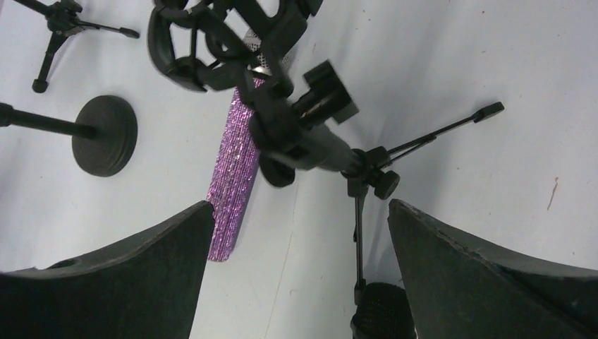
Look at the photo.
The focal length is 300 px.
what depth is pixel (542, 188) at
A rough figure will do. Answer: 23 cm.
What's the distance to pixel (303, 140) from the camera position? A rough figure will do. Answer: 10 cm.
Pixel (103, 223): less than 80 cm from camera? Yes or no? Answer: Yes.
